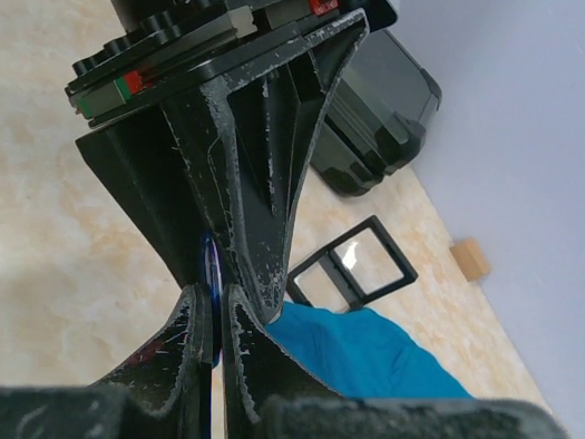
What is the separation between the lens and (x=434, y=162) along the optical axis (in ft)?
2.304

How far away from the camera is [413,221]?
650 mm

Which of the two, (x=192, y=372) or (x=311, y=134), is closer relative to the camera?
(x=192, y=372)

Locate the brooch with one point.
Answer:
(208, 271)

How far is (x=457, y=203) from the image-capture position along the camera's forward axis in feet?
2.254

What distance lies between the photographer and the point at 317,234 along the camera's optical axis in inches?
19.90

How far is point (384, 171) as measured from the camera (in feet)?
1.717

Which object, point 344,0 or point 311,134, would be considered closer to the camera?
point 311,134

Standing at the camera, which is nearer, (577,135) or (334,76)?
(334,76)

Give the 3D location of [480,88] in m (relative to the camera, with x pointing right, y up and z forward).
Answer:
(0.236, 0.166, 0.650)

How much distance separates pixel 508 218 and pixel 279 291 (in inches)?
21.80

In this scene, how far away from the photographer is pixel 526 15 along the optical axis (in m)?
0.608

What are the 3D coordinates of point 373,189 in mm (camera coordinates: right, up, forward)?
(99, 37, 624)

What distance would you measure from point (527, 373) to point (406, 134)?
1.193ft

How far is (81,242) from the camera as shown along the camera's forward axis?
0.328 metres

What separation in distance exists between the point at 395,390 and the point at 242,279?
0.357 metres

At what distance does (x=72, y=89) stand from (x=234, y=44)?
0.196ft

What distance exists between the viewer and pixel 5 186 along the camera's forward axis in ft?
1.015
